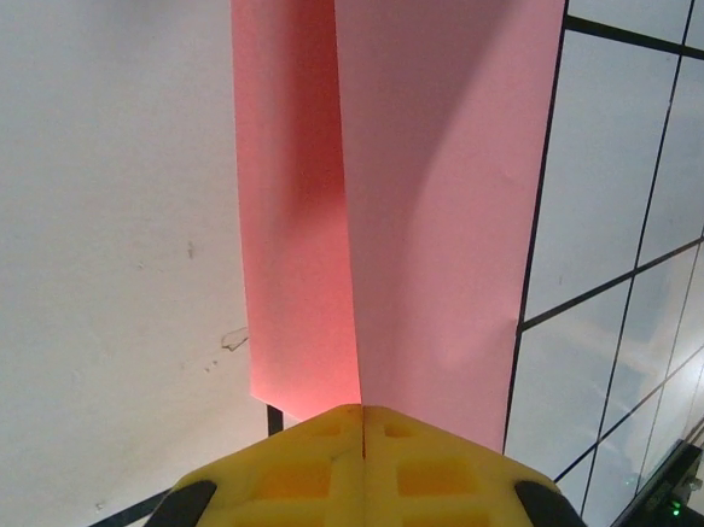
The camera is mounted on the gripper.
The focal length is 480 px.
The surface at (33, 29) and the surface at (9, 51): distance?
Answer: 0.4 cm
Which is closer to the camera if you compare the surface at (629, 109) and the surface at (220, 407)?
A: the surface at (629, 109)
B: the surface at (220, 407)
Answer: B
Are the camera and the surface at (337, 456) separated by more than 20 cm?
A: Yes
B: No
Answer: B
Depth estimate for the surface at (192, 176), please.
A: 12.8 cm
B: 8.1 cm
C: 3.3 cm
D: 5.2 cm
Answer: B
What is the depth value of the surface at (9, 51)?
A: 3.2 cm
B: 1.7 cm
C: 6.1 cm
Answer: C
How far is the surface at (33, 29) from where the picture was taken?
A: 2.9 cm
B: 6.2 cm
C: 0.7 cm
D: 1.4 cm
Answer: B
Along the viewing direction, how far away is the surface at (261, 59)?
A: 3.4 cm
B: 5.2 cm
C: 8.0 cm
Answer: C
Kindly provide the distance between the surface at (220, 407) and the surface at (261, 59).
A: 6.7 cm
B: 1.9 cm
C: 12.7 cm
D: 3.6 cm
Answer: A
